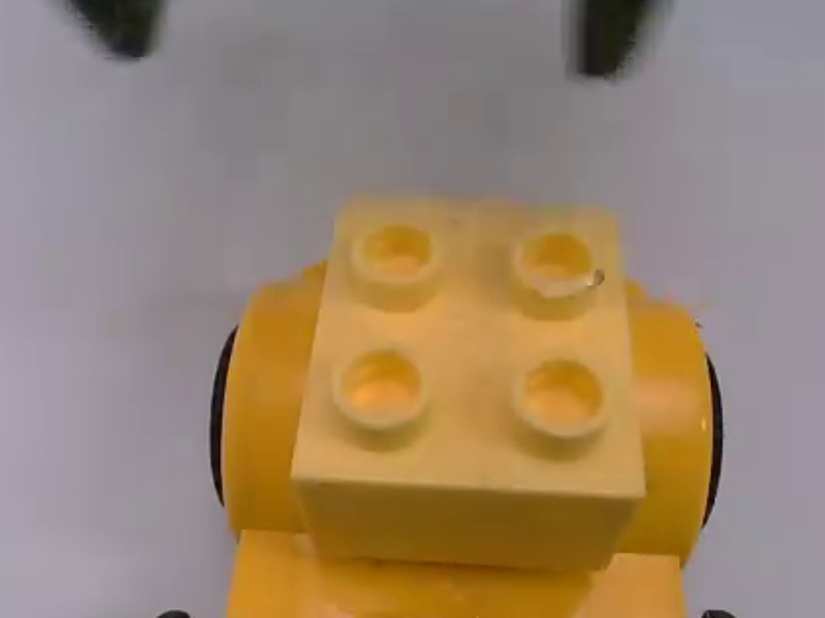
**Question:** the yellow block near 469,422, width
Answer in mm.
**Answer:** ~32 millimetres

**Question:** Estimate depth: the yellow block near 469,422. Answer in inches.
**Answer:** ~2.9 inches

